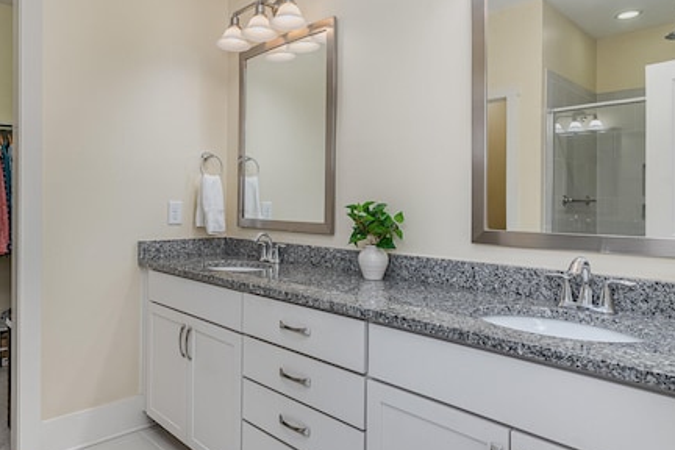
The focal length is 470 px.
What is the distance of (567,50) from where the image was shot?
1544 millimetres

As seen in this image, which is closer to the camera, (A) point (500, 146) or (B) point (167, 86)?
(A) point (500, 146)

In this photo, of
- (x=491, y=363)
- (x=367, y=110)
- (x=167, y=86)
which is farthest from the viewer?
(x=167, y=86)

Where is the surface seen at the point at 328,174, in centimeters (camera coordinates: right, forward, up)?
(-5, 217, 24)

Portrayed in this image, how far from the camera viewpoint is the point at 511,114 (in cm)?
164

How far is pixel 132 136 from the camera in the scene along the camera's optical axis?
7.50ft

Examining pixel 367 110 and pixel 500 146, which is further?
pixel 367 110

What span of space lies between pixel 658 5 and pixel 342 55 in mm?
1141

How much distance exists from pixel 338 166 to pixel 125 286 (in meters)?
1.24

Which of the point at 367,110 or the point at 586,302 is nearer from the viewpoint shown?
the point at 586,302

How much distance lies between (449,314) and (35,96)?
193 cm

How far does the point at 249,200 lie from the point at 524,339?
1809 millimetres

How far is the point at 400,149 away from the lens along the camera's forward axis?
6.29 ft

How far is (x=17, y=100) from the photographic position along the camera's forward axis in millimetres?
1907

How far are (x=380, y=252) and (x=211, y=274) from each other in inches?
26.9

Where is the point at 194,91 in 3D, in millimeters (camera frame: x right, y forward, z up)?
(-805, 2537, 750)

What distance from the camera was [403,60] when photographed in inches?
74.7

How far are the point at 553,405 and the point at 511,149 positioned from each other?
0.88 meters

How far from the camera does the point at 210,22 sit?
2.60 metres

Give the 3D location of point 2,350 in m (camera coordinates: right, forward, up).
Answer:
(-2.23, 2.94, -0.84)

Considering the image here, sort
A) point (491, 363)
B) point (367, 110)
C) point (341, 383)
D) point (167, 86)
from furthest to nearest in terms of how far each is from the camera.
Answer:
1. point (167, 86)
2. point (367, 110)
3. point (341, 383)
4. point (491, 363)

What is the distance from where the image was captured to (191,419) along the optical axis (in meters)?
2.00

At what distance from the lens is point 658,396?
3.02 feet
